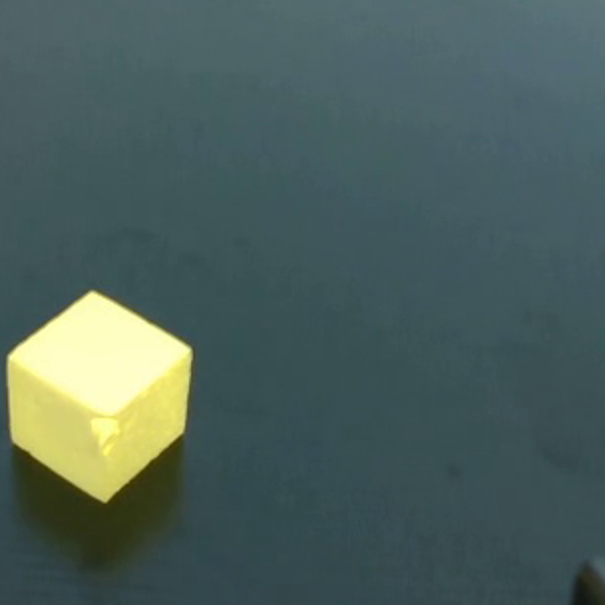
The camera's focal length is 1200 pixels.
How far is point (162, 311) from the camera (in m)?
0.399
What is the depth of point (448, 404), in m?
0.379
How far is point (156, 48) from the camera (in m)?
0.525
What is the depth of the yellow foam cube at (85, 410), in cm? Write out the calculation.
Real size ≈ 5.0 cm
Endpoints: (47, 467), (145, 321)
Size in pixels = √((145 − 47)² + (467 − 321)²) = 176 px
Depth = focal length × real size ÷ size in pixels = 1200 × 5.0 ÷ 176 = 34.1 cm
